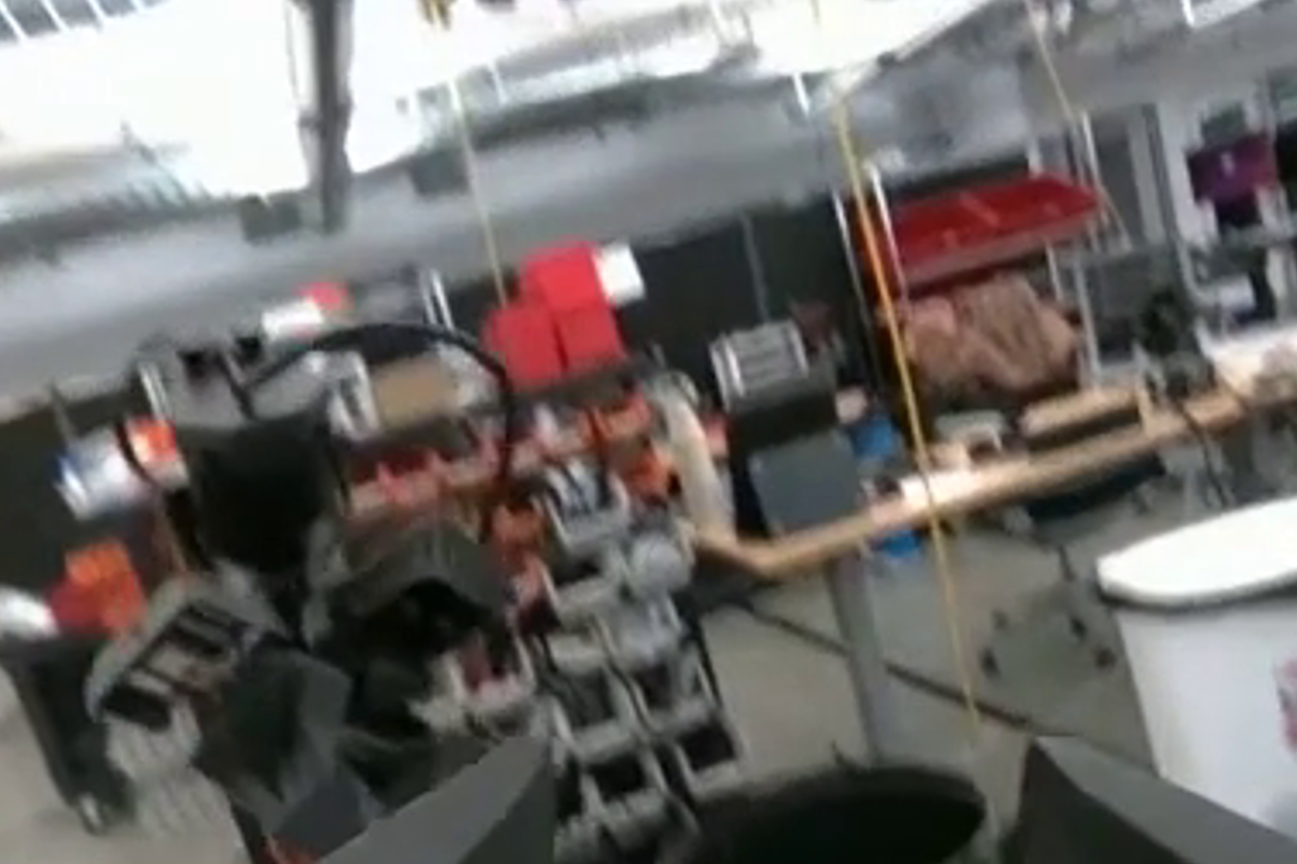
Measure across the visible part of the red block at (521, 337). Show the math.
Physical span ≈ 16.1 cm
Endpoints: (513, 303), (533, 383)
Apparent span = √((533 − 513)² + (383 − 303)²) = 82 px
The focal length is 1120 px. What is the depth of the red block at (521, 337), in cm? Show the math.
Depth = focal length × physical span / apparent span = 1120 × 16.1 / 82 = 219.9 cm
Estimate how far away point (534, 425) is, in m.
2.215
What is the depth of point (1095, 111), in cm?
506.0
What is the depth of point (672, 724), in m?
2.357
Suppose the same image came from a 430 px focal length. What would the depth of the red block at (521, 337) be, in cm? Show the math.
Depth = focal length × physical span / apparent span = 430 × 16.1 / 82 = 84.4 cm
